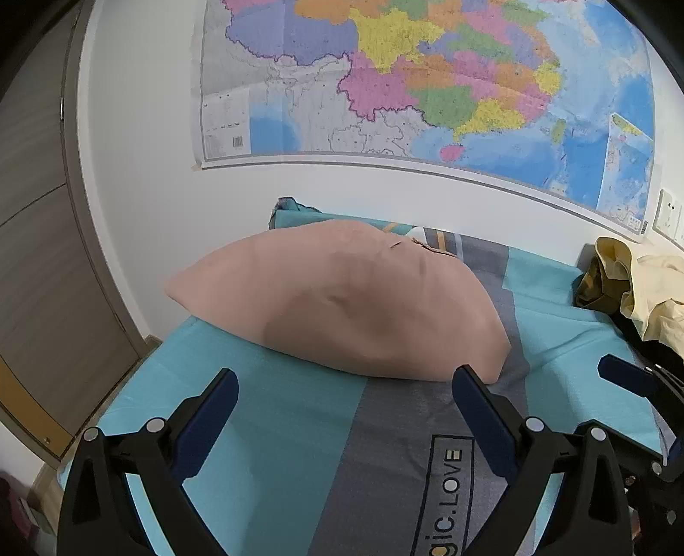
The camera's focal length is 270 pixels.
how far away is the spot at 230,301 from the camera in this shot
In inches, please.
11.1 in
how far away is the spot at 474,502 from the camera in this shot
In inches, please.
4.9 in
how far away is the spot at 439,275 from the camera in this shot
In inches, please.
11.4 in
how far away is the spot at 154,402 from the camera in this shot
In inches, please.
7.2 in
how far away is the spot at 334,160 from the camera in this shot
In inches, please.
16.5 in
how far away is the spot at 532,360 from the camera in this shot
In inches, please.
9.2 in
